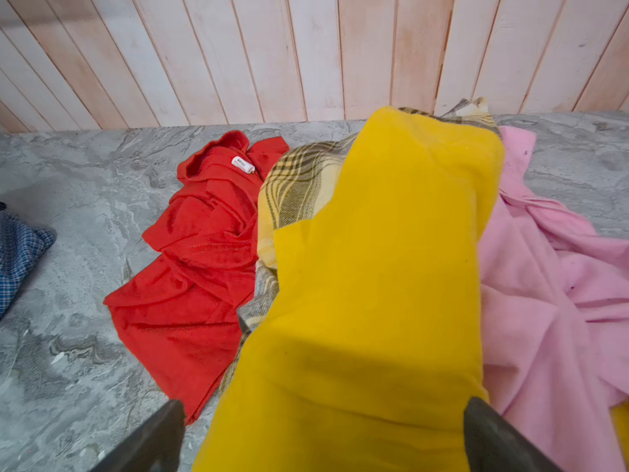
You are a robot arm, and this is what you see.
* **distance, fingertips to the red cloth near 173,310:** 10.1 in.
